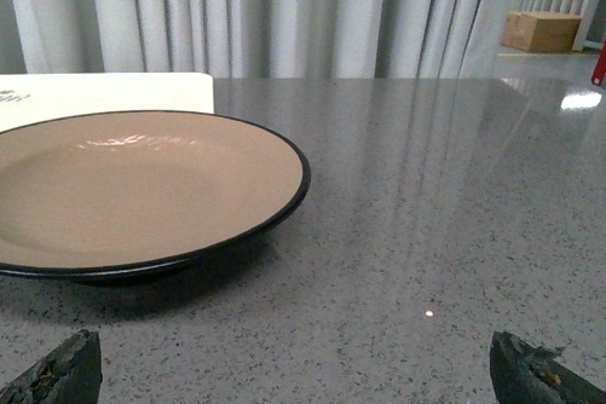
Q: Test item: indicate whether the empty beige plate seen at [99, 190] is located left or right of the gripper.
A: Confirmed: left.
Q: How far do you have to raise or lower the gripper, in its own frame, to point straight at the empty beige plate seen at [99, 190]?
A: Go 0.067 m down.
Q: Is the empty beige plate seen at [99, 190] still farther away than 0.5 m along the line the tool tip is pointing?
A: No.
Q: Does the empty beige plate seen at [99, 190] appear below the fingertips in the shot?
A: No.
